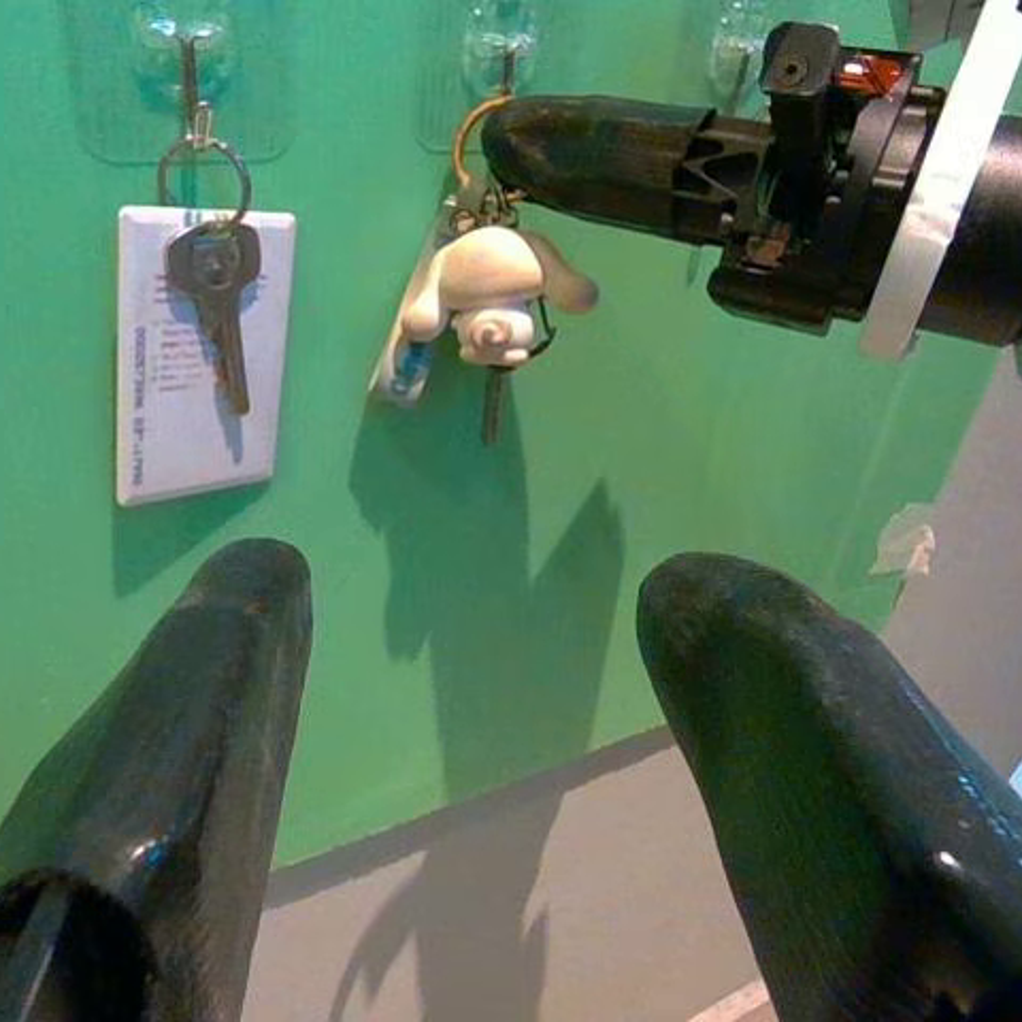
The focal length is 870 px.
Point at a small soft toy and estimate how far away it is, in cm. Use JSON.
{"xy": [486, 277], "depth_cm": 23.5}
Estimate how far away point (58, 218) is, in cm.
20.5
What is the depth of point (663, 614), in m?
0.100
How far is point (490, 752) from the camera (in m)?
0.400
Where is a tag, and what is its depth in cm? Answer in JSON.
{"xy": [184, 446], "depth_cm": 24.7}
